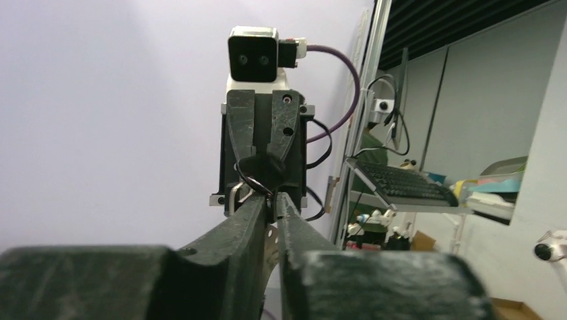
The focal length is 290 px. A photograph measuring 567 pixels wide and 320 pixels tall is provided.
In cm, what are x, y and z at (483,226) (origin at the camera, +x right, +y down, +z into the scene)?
(166.2, 55.6, 239.8)

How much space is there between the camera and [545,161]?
2097 millimetres

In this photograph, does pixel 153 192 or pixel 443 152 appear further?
pixel 443 152

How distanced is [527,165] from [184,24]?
2.598 metres

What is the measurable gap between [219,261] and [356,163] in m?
0.727

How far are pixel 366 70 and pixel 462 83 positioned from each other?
3172mm

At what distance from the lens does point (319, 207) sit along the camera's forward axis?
87.7cm

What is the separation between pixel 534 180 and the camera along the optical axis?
213.4 centimetres

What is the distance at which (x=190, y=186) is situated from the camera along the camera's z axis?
0.821m

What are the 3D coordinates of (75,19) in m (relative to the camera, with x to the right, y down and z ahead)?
(-0.546, -0.369, 0.754)

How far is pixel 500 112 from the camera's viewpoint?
9.097 feet

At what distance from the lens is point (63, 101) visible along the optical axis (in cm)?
76.6

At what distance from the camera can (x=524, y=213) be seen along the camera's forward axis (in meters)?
2.126

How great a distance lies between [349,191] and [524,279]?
2.013m

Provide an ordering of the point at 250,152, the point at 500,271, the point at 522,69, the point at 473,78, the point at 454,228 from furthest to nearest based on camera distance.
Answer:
the point at 473,78, the point at 522,69, the point at 454,228, the point at 500,271, the point at 250,152

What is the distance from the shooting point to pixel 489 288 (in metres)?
0.031

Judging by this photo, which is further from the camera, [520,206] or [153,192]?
[520,206]

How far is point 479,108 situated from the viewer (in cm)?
301.7

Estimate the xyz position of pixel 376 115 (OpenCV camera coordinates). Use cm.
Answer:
(25.8, -12.2, 81.0)

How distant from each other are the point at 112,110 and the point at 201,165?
0.278 metres

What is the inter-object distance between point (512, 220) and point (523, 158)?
24.18 inches

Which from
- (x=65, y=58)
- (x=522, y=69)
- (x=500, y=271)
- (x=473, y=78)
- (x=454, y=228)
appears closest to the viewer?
(x=65, y=58)

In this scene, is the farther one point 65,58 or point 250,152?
point 65,58
